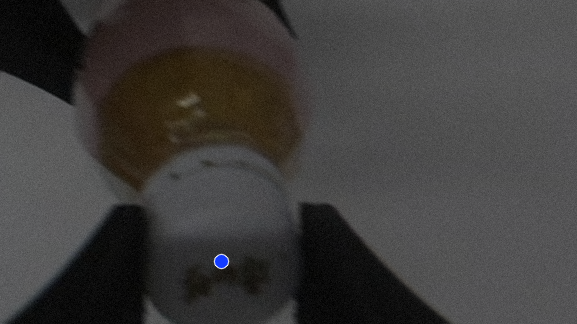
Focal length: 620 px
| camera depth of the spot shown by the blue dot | 104 mm |
